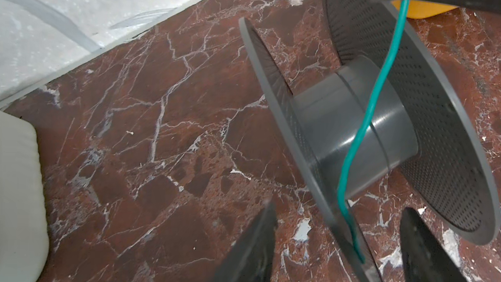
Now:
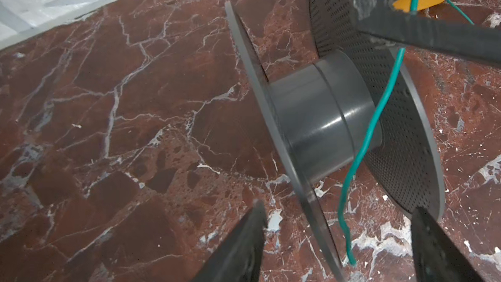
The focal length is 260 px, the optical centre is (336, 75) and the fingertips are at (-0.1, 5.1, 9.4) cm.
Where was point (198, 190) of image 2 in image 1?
[231, 195]
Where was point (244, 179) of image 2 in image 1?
[274, 186]
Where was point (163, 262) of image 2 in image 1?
[197, 264]
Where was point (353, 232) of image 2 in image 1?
[386, 248]
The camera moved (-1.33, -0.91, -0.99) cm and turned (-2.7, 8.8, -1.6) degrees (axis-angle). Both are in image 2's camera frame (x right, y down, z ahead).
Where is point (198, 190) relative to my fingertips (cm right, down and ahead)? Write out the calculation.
Match in image 1: (231, 195)
Lens distortion: small
Corrected for the turn = (231, 195) rotated by (2.7, -8.8, 1.6) degrees = (180, 186)
Shift in x = 180 - 198 = -18 px
Pixels from centre = 180 - 336 = -156 px
Depth = (focal length * move right - pixels from centre * move ahead) / shift = (260 * (-1.33) - (-156) * (-0.99)) / (-18) = (-345.8 - 154.44) / (-18) = -500.24 / (-18) = 27.8 cm
Right of the camera ≈ -14.8 cm
Down from the camera ≈ 11.6 cm
From the fingertips = (right, down, depth) - fingertips = (-14.8, 11.6, 27.8) - (-0.1, 5.1, 9.4) = (-14.7, 6.5, 18.4) cm
Between the fingers? no
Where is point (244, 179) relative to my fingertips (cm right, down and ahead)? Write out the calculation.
Match in image 1: (274, 186)
Lens distortion: small
Corrected for the turn = (274, 186) rotated by (2.7, -8.8, 1.6) degrees = (228, 175)
Shift in x = 228 - 244 = -16 px
Pixels from centre = 228 - 336 = -108 px
Depth = (focal length * move right - pixels from centre * move ahead) / shift = (260 * (-1.33) - (-108) * (-0.99)) / (-16) = (-345.8 - 106.92) / (-16) = -452.72 / (-16) = 28.3 cm
Right of the camera ≈ -10.0 cm
Down from the camera ≈ 10.6 cm
From the fingertips = (right, down, depth) - fingertips = (-10.0, 10.6, 28.3) - (-0.1, 5.1, 9.4) = (-9.9, 5.5, 18.9) cm
Between the fingers? no
